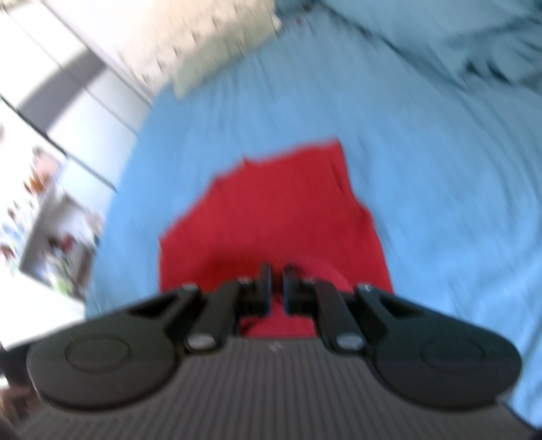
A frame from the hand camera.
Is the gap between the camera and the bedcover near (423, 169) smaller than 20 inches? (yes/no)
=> Yes.
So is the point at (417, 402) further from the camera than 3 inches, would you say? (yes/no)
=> No.
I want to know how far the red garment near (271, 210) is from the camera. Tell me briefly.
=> About 17.1 inches.
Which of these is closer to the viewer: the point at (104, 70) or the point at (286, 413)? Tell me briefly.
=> Should be the point at (286, 413).
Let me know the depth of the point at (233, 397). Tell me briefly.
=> I'd say 1.7 inches.
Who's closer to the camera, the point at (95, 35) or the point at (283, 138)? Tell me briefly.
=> The point at (283, 138) is closer to the camera.
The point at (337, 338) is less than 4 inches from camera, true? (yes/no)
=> Yes.
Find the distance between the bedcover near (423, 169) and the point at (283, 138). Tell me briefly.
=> 11.9 inches or so.
